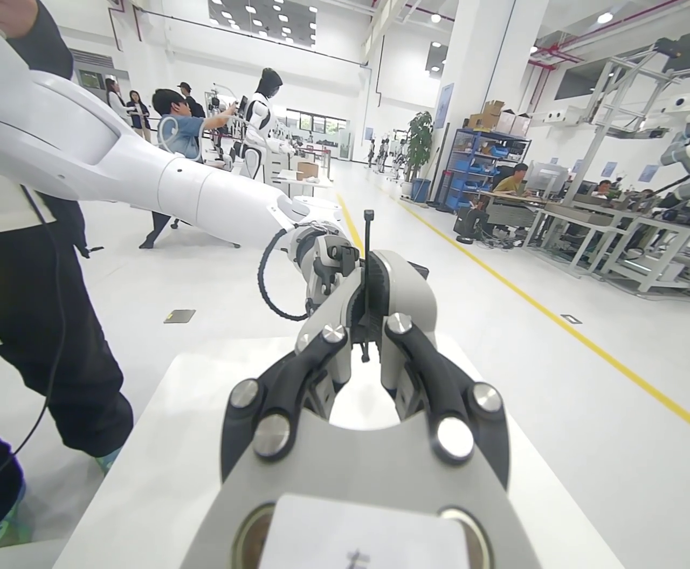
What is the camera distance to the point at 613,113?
3.094m

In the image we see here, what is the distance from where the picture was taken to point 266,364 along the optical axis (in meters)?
0.454

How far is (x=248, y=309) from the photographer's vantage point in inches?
63.23

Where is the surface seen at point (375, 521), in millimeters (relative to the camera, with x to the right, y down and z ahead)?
(2, 46, 43)

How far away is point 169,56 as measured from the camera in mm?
5487

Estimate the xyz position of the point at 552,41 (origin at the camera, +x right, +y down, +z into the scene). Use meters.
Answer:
(4.198, -5.066, 5.387)

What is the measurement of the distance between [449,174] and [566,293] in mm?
3327

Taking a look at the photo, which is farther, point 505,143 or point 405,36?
point 405,36

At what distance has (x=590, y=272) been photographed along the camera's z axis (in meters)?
3.068

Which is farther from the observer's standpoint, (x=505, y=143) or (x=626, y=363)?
(x=505, y=143)

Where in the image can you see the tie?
[367,270]

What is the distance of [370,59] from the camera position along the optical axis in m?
6.184

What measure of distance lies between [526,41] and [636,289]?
4.301 metres

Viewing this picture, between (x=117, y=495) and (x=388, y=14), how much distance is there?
293.26 inches

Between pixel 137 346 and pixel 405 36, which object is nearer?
pixel 137 346

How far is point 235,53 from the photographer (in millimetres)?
5733

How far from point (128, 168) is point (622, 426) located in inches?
83.10

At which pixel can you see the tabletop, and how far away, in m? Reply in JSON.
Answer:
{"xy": [152, 430], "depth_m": 0.333}

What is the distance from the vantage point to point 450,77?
4586 millimetres
